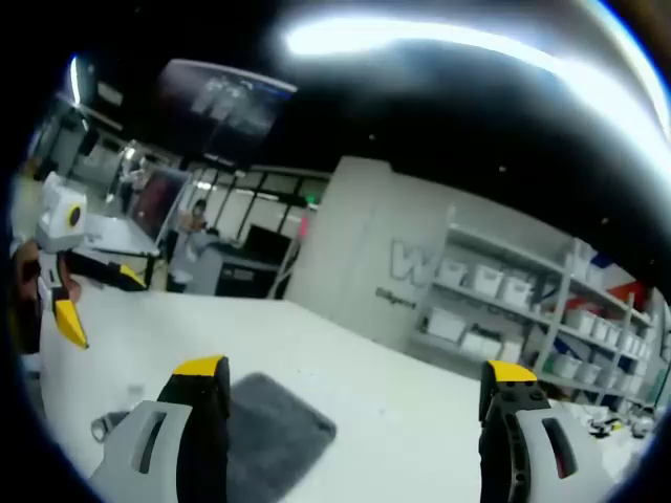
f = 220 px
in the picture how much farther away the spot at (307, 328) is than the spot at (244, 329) 11.2 in farther.
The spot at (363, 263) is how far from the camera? Its depth is about 131.4 in.
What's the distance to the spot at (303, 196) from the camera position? Close to 173.9 in.
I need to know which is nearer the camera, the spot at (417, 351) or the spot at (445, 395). That would be the spot at (445, 395).
